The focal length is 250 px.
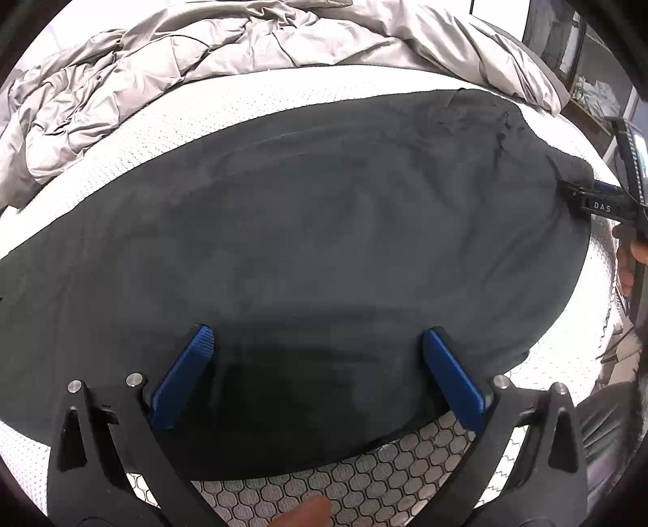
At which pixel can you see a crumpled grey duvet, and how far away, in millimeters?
[227,53], 365 millimeters

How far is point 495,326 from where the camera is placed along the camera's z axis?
0.12m

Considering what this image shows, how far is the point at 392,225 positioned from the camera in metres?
0.15

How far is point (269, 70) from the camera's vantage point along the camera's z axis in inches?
14.75

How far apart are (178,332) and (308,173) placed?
13.5 centimetres

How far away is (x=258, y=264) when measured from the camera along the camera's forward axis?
0.452 feet

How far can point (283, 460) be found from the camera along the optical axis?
9.0cm

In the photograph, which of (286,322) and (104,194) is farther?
(104,194)

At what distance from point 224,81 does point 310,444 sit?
0.55 m

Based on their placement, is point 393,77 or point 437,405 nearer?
point 437,405

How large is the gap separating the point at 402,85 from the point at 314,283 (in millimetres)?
448

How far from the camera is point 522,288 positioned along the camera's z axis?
0.13 m

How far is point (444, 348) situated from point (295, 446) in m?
0.08

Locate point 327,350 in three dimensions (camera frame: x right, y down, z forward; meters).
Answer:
(0.006, 0.044, 0.117)

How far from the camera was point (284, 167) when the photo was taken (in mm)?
179

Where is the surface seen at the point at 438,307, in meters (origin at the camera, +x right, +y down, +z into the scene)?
(0.069, 0.027, 0.127)

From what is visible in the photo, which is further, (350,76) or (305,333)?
(350,76)

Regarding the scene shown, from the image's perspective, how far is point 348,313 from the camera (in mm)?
125
